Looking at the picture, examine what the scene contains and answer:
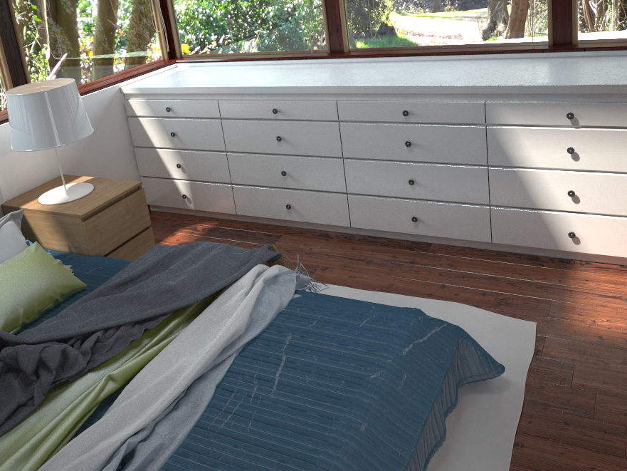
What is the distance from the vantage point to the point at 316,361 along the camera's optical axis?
2.17m

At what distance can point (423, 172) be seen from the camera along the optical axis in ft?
10.5

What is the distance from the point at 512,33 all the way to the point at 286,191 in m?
1.57

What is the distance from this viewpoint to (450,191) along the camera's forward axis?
10.5ft

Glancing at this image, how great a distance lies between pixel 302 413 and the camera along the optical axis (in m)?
1.96

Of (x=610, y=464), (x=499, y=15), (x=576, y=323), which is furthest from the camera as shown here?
(x=499, y=15)

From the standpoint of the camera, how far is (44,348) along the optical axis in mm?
2042

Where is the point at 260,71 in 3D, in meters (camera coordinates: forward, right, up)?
(3.82, -0.33, 1.03)

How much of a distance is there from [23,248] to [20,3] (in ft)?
4.96

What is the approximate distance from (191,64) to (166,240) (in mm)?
1312

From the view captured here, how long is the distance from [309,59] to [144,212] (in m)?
1.43

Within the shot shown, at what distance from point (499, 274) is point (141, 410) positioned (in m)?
1.80

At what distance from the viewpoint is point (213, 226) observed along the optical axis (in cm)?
395

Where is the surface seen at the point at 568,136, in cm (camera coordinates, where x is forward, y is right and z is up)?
(280, 116, 45)

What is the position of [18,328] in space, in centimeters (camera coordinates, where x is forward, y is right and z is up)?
(250, -114, -35)

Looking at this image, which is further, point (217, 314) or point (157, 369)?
point (217, 314)

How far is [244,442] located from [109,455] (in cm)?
36

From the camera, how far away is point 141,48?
4205 mm

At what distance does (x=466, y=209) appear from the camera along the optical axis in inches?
126

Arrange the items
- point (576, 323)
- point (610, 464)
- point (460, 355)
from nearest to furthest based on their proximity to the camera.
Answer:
point (610, 464) → point (460, 355) → point (576, 323)

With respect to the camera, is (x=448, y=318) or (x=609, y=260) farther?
(x=609, y=260)

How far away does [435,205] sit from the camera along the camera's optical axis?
327cm

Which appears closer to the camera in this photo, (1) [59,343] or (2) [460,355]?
(1) [59,343]
